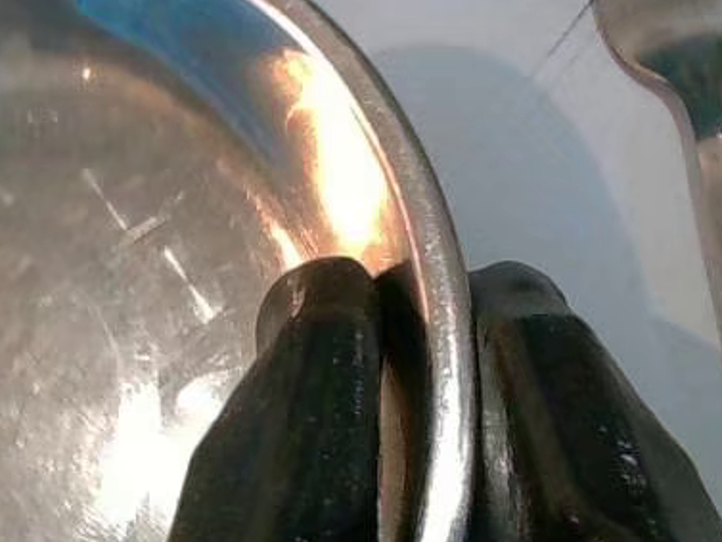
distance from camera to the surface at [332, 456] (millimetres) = 64
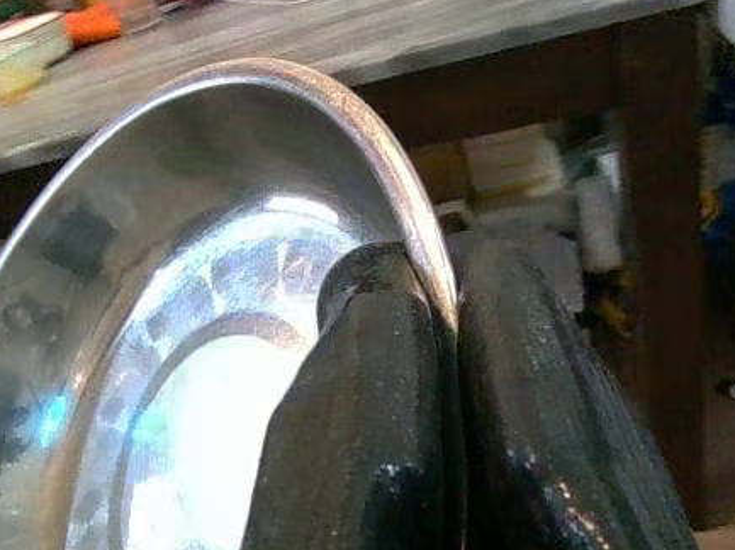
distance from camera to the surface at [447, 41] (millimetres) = 515
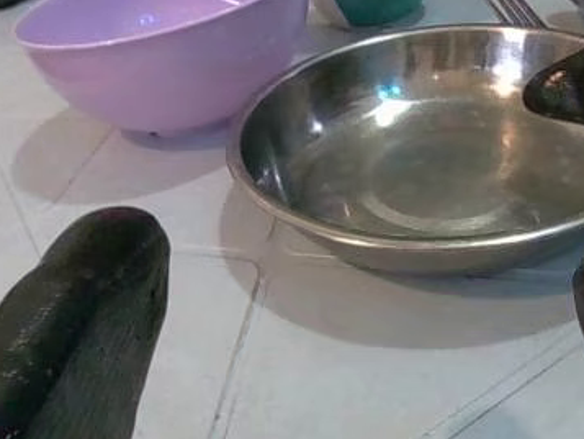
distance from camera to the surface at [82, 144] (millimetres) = 347
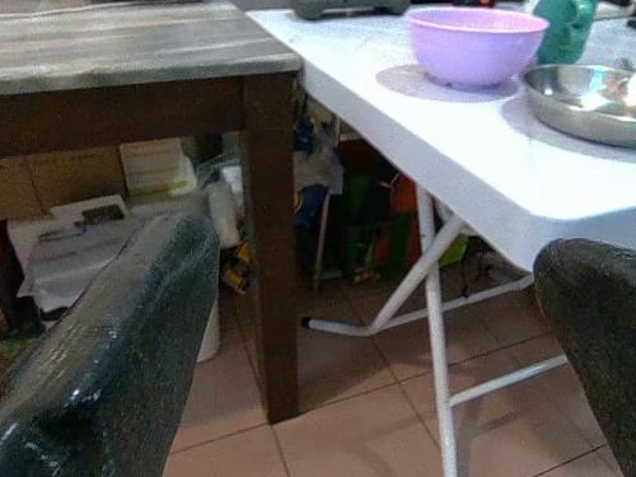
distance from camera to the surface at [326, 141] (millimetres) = 1069
